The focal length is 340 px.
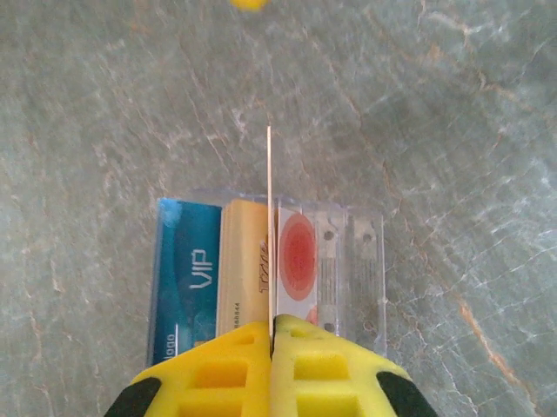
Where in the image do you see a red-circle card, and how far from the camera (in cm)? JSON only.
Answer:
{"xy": [298, 252], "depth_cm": 21.1}

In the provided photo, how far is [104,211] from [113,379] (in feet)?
0.509

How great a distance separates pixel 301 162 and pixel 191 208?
0.396 feet

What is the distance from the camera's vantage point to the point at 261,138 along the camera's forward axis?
294mm

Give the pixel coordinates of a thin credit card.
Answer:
(270, 217)

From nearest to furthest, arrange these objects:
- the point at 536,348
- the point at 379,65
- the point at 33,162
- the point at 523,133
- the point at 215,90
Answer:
the point at 536,348 < the point at 523,133 < the point at 379,65 < the point at 215,90 < the point at 33,162

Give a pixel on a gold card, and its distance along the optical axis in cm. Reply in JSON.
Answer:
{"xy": [245, 261], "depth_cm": 18.8}

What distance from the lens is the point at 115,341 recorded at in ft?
1.005

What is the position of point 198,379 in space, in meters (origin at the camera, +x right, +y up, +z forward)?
(-0.015, -0.034, 0.067)

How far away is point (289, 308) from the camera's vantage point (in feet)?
0.647

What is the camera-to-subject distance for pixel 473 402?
8.42 inches

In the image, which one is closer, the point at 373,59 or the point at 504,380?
the point at 504,380

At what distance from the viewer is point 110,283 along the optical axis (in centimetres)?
31.9

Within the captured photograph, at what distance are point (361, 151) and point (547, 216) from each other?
0.128 meters

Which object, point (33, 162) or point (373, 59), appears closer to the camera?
point (373, 59)

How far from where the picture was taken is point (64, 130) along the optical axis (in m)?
0.374

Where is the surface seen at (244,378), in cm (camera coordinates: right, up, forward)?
(-0.6, -3.6, 7.3)

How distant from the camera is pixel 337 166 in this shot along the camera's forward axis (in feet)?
0.882

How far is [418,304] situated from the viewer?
234 millimetres

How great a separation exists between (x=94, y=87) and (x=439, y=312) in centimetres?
39.5

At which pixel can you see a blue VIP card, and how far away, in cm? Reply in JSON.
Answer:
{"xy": [187, 278], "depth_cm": 18.1}

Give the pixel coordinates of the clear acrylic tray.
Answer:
[365,252]
